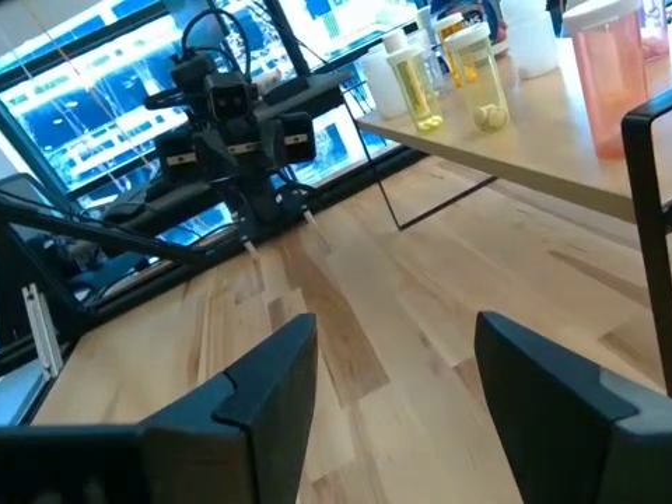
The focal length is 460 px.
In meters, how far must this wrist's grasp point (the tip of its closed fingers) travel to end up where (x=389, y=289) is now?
0.362

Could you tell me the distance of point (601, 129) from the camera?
19.0 cm

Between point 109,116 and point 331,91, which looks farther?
point 109,116

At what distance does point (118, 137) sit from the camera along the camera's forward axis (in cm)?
351.5

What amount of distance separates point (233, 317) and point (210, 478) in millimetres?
538

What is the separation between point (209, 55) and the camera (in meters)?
0.573

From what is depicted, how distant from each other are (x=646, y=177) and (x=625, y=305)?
21.0cm

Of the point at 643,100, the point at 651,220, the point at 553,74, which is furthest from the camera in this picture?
the point at 553,74

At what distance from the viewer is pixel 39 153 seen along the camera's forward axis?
3.415 m

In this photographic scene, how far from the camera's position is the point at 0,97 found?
10.685 ft

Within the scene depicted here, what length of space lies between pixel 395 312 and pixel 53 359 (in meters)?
0.531

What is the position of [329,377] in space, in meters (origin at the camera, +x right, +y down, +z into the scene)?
(-0.005, 0.107, 0.389)

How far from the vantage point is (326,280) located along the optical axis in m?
0.544

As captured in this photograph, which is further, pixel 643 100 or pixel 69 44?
pixel 69 44

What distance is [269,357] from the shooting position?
0.266 ft

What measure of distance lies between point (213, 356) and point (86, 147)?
3557 millimetres

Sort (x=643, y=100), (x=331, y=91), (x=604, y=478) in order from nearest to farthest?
(x=604, y=478) → (x=643, y=100) → (x=331, y=91)

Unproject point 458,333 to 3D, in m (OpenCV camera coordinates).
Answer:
(0.100, 0.067, 0.366)

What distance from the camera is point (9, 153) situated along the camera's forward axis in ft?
10.468

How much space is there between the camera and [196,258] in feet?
2.465

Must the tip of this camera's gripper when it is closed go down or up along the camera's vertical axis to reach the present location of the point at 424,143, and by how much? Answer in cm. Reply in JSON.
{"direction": "up", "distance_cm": 9.9}

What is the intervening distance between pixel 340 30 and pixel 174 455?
3.095 meters

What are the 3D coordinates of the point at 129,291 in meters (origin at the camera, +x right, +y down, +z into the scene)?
(-0.351, 0.068, 0.790)

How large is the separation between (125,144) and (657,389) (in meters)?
3.845

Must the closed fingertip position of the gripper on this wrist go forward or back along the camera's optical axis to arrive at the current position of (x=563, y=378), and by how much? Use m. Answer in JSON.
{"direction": "back", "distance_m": 0.039}

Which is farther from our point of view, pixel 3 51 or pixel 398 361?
pixel 3 51

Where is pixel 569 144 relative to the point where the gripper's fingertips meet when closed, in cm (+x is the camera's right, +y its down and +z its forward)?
(10.0, -7.2, 11.2)
